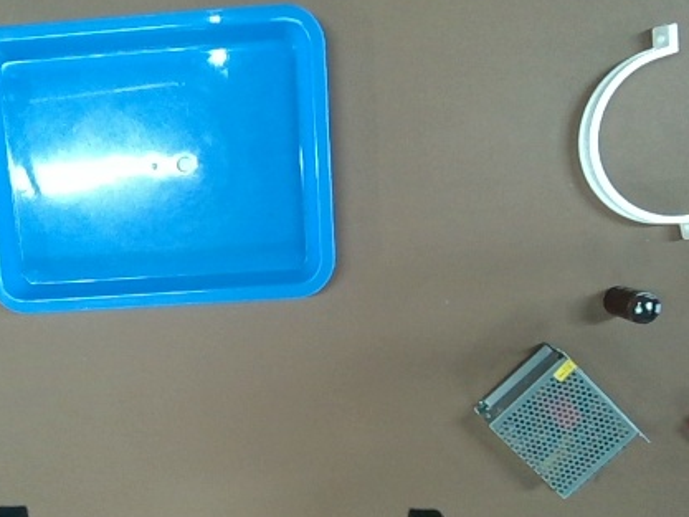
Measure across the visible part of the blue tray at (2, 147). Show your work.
Actual size ≈ 26.3 cm
Opposite edges: (141, 17), (159, 303)
Apparent size = √((159 - 141)² + (303 - 17)²) = 287 px
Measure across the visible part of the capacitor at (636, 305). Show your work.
Actual size ≈ 5.2 cm
Opposite edges: (603, 297), (660, 312)
Apparent size = √((660 - 603)² + (312 - 297)²) = 59 px
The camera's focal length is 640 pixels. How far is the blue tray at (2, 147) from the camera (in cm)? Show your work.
Depth = focal length × actual size / apparent size = 640 × 26.3 / 287 = 58.6 cm
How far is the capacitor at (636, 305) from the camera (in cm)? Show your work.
Depth = focal length × actual size / apparent size = 640 × 5.2 / 59 = 56.4 cm
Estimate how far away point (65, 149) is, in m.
0.62
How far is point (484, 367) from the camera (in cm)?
64.3
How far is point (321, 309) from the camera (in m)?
0.64
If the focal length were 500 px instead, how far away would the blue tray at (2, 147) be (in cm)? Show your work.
Depth = focal length × actual size / apparent size = 500 × 26.3 / 287 = 45.8 cm
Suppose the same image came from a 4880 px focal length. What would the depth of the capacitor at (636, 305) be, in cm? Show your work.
Depth = focal length × actual size / apparent size = 4880 × 5.2 / 59 = 430.1 cm
